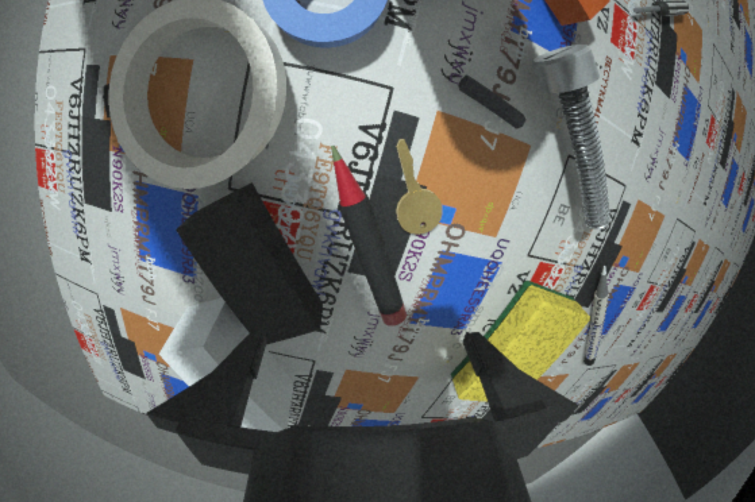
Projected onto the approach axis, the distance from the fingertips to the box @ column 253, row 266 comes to 0.057 m.
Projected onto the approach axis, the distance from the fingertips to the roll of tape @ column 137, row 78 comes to 0.070 m.
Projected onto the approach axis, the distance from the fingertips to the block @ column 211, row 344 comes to 0.040 m.
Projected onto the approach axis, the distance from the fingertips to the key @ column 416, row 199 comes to 0.081 m.
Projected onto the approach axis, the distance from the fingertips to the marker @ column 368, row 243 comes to 0.068 m.
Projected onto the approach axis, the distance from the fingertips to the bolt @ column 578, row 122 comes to 0.061 m.
